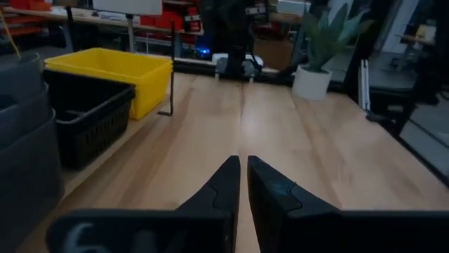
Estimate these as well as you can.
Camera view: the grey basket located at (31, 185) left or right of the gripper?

Left!

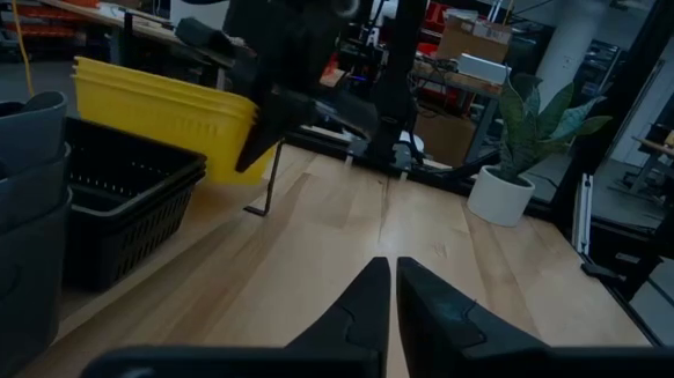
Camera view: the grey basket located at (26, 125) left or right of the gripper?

Left!

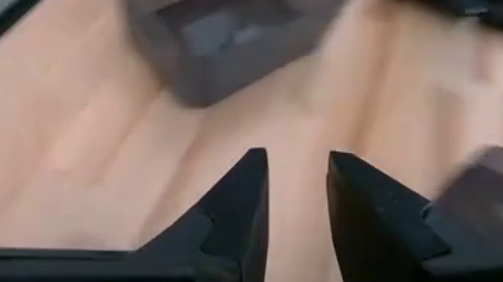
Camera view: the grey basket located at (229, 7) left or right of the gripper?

Left!

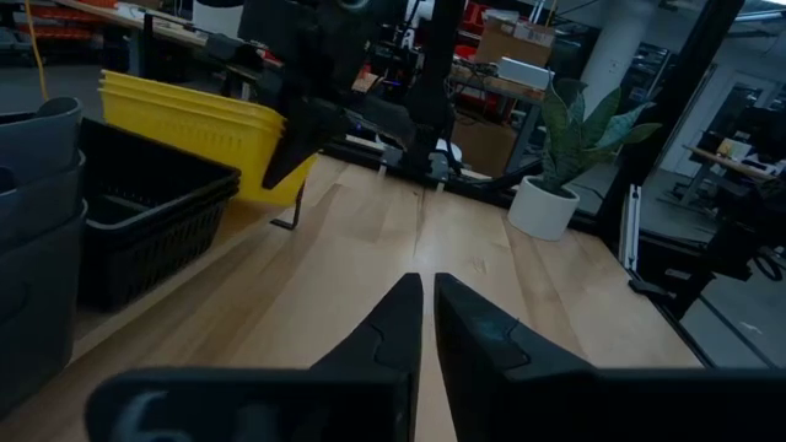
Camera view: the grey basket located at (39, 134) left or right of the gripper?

Left!

